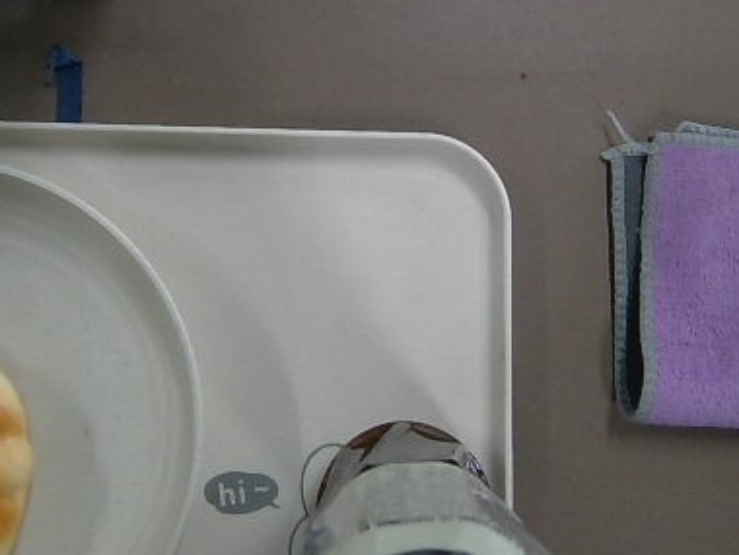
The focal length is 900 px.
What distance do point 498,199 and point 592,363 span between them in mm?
77

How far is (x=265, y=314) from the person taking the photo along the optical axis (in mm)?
358

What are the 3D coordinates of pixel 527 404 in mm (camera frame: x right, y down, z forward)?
(64, 51, 366)

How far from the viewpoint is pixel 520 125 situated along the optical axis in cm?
37.0

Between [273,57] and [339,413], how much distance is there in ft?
0.481

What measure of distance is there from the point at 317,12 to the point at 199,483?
195 mm

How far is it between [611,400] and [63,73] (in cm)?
25.8

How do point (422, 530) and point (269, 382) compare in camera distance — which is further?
point (269, 382)

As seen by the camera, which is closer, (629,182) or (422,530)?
(422,530)

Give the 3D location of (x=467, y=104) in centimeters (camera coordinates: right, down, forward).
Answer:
(4.1, -7.2, 36.9)

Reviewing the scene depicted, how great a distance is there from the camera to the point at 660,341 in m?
0.353

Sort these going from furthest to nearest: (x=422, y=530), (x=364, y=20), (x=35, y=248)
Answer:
(x=364, y=20) > (x=35, y=248) > (x=422, y=530)

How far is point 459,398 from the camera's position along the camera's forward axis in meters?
0.362

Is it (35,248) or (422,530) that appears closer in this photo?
(422,530)

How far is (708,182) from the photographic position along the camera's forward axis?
0.364 m

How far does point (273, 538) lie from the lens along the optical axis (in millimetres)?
355

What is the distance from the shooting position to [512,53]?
0.371m

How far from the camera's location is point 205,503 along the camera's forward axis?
354 millimetres

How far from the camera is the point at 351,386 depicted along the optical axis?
1.181ft

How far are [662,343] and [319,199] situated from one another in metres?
0.146

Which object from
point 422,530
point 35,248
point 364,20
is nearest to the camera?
point 422,530

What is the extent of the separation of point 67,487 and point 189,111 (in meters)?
0.153

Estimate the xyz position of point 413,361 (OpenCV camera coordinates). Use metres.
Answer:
(0.017, 0.033, 0.362)
